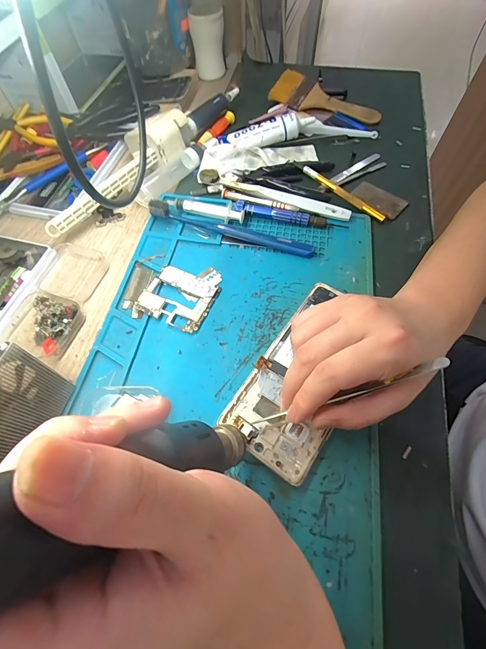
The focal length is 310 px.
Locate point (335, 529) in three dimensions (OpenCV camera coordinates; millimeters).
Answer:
(63, 138, 215)

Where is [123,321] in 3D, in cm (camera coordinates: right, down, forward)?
(-11.3, -0.3, 29.2)

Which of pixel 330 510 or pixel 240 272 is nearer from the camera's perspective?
pixel 330 510

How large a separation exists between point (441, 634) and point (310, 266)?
28.1 centimetres

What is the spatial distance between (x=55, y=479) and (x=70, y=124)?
497 millimetres

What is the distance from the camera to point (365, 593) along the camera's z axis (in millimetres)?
199

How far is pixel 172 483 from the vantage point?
9.5cm

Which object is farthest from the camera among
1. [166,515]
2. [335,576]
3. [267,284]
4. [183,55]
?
[183,55]

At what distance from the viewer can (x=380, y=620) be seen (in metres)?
0.193

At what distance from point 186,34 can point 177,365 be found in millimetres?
525

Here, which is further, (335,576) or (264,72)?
(264,72)

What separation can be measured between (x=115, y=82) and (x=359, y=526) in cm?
68.5

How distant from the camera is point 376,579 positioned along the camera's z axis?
0.202 meters

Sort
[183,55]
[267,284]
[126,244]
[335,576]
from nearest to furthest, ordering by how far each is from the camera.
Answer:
[335,576], [267,284], [126,244], [183,55]

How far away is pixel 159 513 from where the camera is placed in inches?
3.41

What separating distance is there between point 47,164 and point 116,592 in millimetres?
466

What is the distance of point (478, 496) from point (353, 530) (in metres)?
0.183

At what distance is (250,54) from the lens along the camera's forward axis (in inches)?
20.92

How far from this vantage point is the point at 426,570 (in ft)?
0.671

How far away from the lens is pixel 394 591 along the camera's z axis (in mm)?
202

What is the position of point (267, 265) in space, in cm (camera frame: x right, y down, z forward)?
(2.6, -6.3, 32.3)

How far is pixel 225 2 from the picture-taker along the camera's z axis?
1.518 feet

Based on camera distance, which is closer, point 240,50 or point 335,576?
point 335,576
